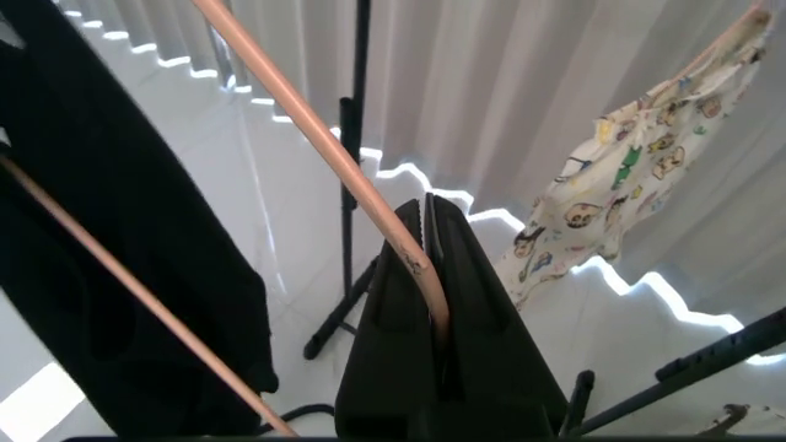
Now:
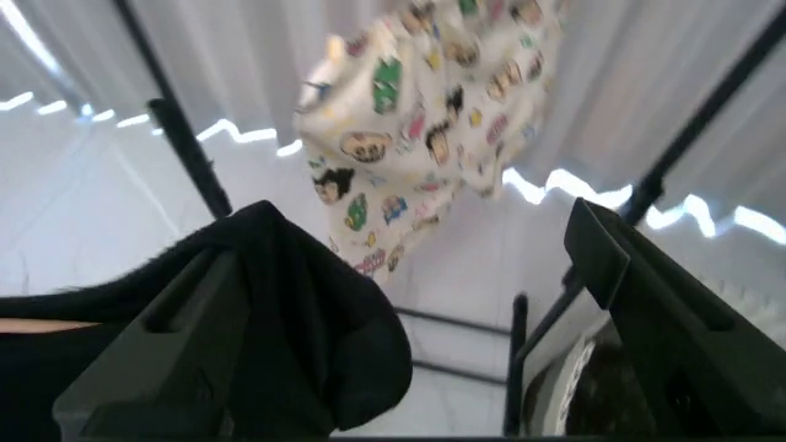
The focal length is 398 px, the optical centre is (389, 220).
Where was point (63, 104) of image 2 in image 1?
[214, 73]
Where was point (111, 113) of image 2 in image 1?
[248, 89]
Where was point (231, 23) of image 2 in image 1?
[392, 41]
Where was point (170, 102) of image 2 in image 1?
[357, 103]
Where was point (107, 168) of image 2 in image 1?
[237, 135]
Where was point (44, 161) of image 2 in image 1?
[188, 114]
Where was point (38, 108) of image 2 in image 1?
[191, 72]
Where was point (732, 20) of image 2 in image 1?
out of view
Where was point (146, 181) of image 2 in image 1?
[267, 155]
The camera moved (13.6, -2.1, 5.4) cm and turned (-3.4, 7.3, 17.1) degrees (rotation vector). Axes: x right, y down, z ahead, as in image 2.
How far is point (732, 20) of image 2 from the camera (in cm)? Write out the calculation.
Same point in image 1: out of view, so can't triangulate
Depth ≈ 86.1 cm
